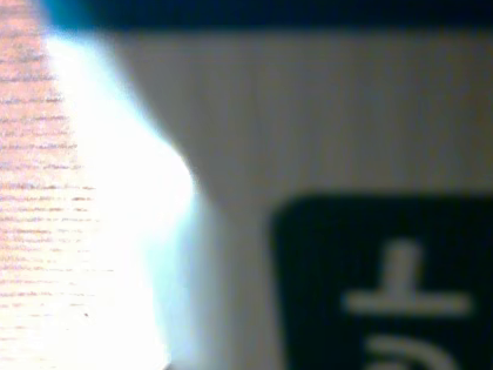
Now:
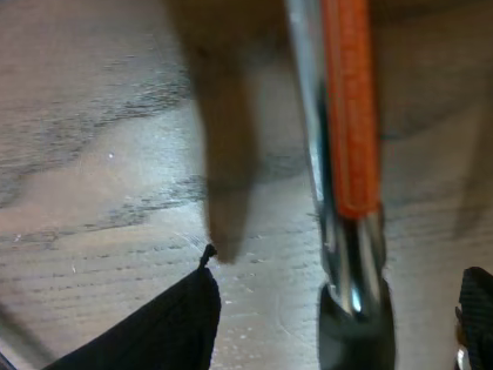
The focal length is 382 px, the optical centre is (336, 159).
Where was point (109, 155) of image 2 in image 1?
out of view
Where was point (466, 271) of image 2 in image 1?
on the gripper
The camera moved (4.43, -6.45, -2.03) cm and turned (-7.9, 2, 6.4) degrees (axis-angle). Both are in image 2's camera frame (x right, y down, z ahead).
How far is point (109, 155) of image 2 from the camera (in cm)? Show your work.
In image 1: out of view, so can't triangulate
Estimated depth ≈ 8.2 cm
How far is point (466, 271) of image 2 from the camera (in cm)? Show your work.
In image 1: it moves with the camera, so can't triangulate
Estimated depth ≈ 9.2 cm
